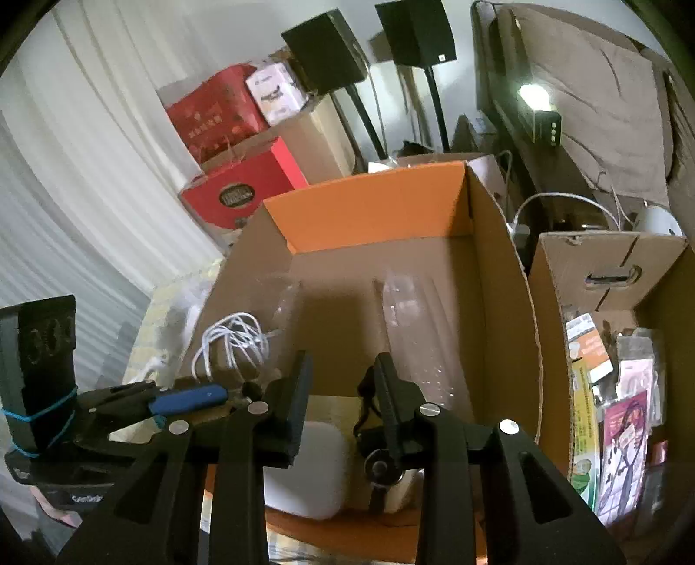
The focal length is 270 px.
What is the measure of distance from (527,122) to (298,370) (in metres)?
0.577

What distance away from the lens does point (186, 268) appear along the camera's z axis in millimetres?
595

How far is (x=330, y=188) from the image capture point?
0.266 metres

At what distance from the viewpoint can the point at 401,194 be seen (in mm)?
255

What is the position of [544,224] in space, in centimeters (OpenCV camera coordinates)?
(31.4, -9.8, 31.7)

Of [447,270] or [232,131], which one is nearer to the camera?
[447,270]

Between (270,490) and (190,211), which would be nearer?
(270,490)

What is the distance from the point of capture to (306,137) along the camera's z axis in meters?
0.579

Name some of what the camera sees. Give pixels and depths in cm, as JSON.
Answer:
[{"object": "white case", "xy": [303, 469], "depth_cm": 12.4}]

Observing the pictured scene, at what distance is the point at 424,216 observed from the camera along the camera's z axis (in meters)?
0.270

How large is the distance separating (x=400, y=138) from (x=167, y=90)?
85.3 cm

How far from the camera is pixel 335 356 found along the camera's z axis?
251 millimetres

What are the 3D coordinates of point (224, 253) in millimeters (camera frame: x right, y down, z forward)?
(-345, -106, 741)

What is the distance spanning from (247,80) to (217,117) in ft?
0.406

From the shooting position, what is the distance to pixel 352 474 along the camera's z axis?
12.2 centimetres

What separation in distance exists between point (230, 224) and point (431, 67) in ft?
2.491

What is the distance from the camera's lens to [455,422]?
7.0 centimetres
